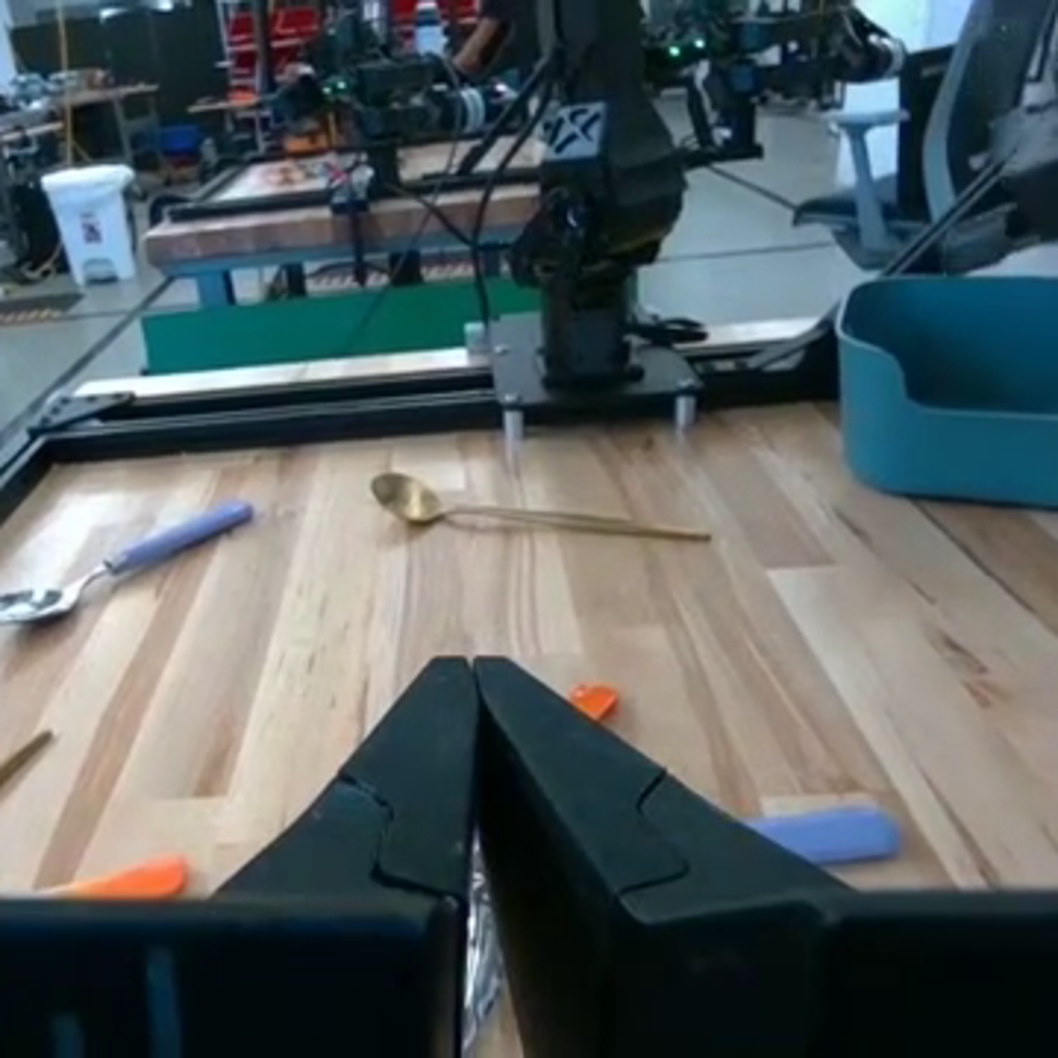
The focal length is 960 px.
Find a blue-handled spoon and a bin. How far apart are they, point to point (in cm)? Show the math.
Blue-handled spoon: pixel (24, 606), depth ≈ 45.6 cm
Bin: pixel (83, 189), depth ≈ 496.0 cm
Difference in the image plane ≈ 233.3 cm
Depth difference = 496.0 - 45.6 = 450.4 cm
Straight-line distance = √(difference in the image plane² + depth difference²) = √(233.3² + 450.4²) = 507.2 cm
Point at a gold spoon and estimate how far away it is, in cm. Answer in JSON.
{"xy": [412, 501], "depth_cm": 51.5}
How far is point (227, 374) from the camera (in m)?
0.749
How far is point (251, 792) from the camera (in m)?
0.339
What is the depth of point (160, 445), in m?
0.646
